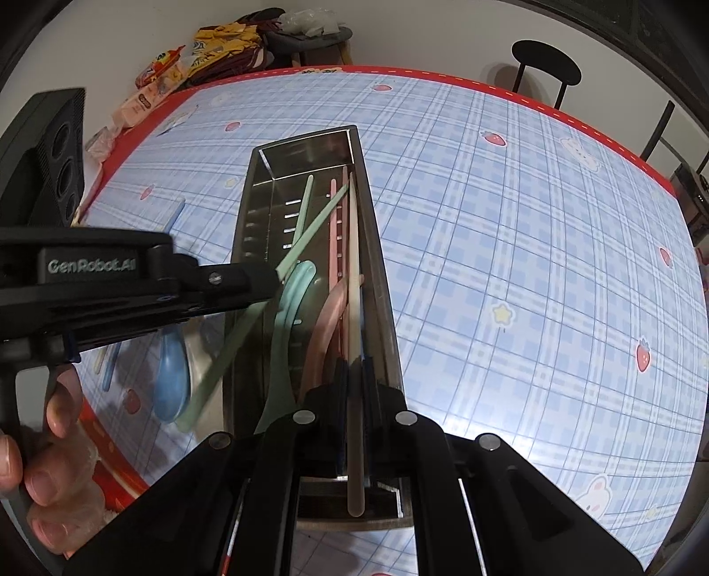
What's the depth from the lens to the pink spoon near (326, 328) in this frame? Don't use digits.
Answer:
One hundred fifty-four millimetres.
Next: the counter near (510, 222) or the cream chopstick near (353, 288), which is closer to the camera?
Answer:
The cream chopstick.
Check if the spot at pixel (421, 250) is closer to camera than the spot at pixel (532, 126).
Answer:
Yes.
